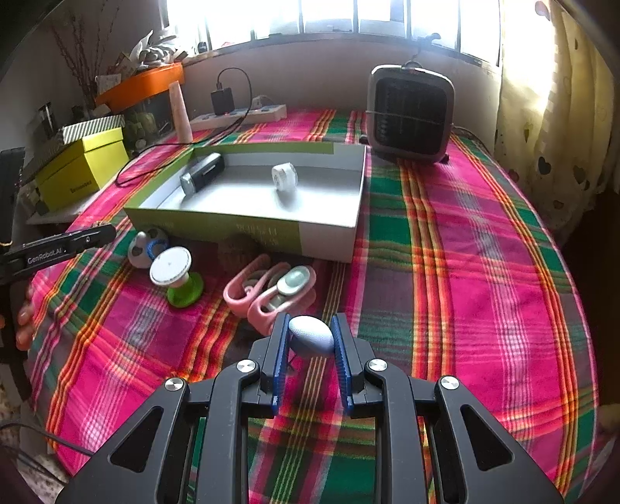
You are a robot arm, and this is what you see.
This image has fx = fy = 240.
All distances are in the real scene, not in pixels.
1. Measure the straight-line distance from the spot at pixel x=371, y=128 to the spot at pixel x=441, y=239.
Approx. 7.5 in
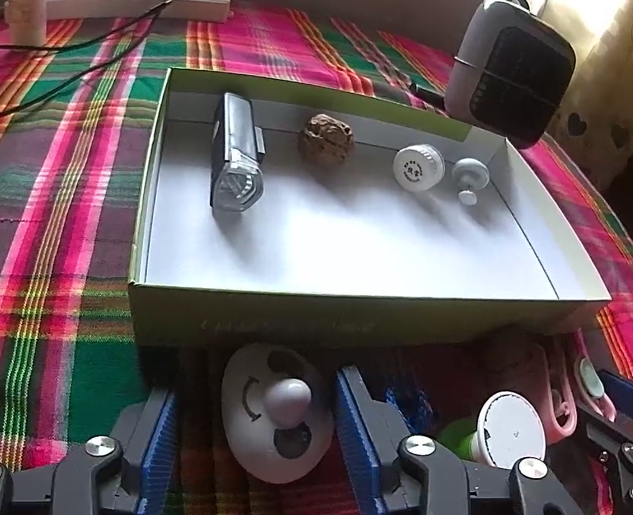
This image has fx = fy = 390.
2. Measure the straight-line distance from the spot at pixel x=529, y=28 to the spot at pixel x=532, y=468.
Approx. 13.3 in
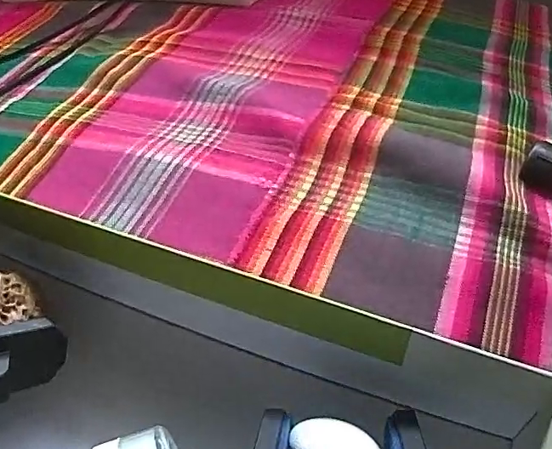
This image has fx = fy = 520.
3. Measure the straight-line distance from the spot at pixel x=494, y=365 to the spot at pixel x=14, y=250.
Approx. 6.1 in
